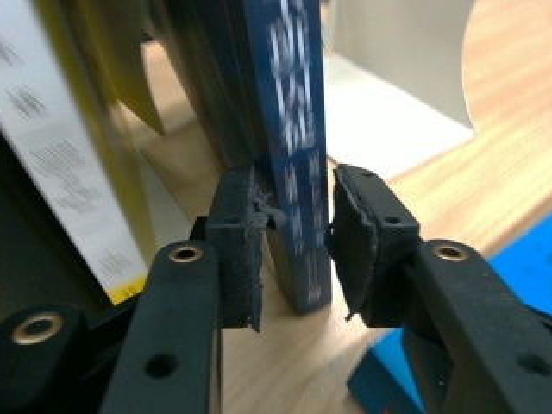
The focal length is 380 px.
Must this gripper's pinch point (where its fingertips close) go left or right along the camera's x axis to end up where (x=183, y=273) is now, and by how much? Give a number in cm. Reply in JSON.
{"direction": "left", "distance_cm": 2.6}

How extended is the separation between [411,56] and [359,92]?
0.039 metres

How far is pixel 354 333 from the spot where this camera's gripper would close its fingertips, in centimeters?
6.0

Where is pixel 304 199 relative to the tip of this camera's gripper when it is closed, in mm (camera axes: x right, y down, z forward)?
(-1, -4, -8)

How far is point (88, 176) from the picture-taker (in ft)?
0.280

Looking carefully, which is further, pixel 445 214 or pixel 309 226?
pixel 445 214

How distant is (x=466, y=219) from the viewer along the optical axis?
0.181 meters

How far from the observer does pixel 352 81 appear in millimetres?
268

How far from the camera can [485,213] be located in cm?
18.3

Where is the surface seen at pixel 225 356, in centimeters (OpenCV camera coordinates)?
(-1.9, 5.6, 13.9)

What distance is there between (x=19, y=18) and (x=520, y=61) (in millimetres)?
333

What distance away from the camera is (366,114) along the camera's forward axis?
240mm

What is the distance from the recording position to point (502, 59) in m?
0.290

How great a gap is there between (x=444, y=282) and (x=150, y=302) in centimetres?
5.0

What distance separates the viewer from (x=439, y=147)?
21.6cm

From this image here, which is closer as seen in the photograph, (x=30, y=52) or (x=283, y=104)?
(x=30, y=52)

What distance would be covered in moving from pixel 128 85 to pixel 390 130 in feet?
0.500

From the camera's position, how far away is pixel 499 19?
342 mm

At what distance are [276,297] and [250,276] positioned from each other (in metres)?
0.077

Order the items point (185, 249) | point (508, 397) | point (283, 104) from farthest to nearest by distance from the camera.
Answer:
point (283, 104) → point (185, 249) → point (508, 397)

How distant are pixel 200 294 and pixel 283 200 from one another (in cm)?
4.4

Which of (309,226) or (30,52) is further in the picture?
(309,226)

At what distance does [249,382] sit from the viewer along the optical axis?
132 millimetres

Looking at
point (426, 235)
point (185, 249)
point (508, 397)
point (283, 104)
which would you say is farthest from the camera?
point (426, 235)

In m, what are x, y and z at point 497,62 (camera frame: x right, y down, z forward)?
(0.169, -0.110, 0.286)

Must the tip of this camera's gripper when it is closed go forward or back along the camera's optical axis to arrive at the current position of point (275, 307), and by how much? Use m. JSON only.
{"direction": "forward", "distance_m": 0.040}

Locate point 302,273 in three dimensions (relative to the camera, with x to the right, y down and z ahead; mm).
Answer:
(9, 22, 125)
